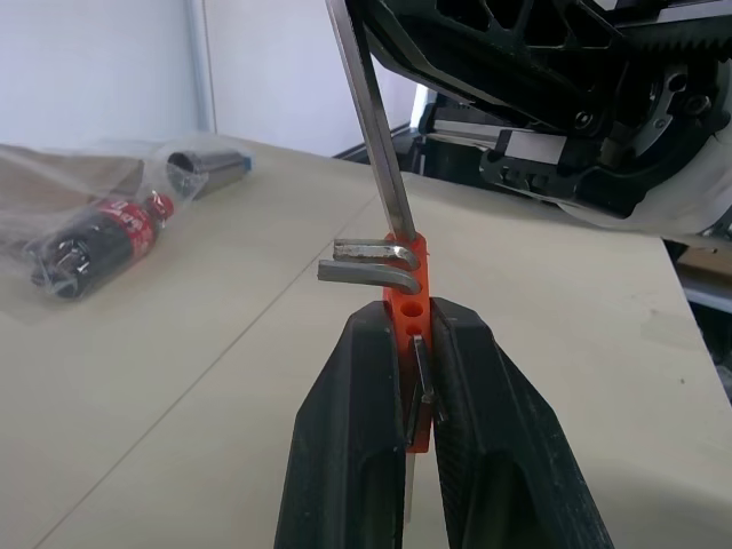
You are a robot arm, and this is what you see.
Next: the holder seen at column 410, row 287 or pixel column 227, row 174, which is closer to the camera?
Between the holder seen at column 410, row 287 and pixel column 227, row 174, the one closer to the camera is the holder seen at column 410, row 287.

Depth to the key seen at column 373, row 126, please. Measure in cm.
In camera coordinates, the key seen at column 373, row 126 has a depth of 7.7 centimetres.

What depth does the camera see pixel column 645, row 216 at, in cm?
Pixel column 645, row 216 sits 12.5 centimetres from the camera.

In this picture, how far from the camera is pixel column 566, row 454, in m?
Seen from the camera, pixel column 566, row 454 lies at a depth of 0.062 metres.

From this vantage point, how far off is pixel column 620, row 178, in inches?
Looking through the camera, pixel column 620, row 178 is about 4.4 inches away.

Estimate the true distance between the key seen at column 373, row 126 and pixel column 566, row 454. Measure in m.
Straight-line distance, the key seen at column 373, row 126 to pixel column 566, row 454: 0.058 metres.

